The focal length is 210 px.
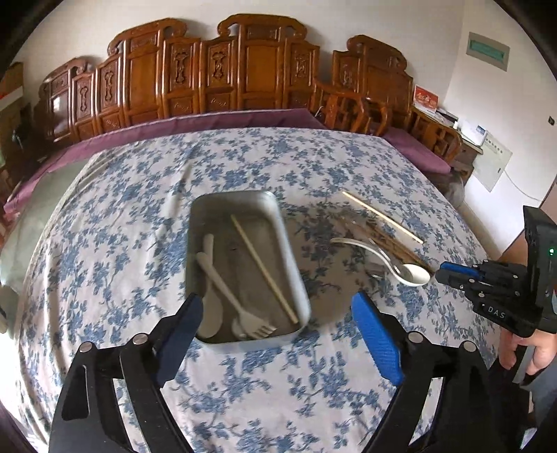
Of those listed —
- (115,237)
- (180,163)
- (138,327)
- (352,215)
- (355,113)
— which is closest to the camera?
(138,327)

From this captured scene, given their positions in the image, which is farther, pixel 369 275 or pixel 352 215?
pixel 352 215

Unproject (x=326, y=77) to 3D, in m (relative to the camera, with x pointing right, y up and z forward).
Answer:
(0.307, 1.026, 1.070)

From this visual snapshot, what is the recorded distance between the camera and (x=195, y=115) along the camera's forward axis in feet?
3.21

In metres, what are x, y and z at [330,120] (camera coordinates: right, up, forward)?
(0.270, 0.600, 0.959)

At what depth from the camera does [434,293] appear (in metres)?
0.28

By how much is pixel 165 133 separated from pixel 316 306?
99.3cm

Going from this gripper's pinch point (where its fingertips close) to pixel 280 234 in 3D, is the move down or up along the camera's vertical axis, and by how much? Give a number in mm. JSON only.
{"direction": "up", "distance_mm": 38}

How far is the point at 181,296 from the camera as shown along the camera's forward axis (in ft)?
0.81

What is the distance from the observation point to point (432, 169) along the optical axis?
922mm

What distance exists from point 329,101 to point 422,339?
1170 millimetres

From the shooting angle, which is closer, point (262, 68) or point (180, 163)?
point (180, 163)

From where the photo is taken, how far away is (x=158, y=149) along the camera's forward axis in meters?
0.49

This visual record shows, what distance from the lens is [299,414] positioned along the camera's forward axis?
17.0cm

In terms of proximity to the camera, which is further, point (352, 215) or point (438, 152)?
point (438, 152)

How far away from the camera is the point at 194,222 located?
0.919 ft

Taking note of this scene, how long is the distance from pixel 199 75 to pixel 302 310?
129.1 centimetres

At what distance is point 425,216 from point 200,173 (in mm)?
521

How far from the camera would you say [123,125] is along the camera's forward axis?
925 millimetres

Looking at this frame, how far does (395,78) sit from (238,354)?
179.3cm

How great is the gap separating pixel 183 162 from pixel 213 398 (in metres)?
0.47

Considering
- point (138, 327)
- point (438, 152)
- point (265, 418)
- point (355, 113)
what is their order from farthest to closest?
1. point (438, 152)
2. point (355, 113)
3. point (138, 327)
4. point (265, 418)

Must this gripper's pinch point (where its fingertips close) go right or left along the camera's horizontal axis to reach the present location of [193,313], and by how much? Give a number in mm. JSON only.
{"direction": "left", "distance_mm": 45}

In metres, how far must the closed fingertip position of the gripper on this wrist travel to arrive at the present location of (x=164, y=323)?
0.07

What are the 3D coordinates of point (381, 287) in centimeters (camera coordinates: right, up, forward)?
(15.3, -7.5, 28.6)

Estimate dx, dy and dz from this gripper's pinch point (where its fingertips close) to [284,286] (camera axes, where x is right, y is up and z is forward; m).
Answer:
(0.009, -0.030, 0.143)

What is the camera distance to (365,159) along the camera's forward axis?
556 millimetres
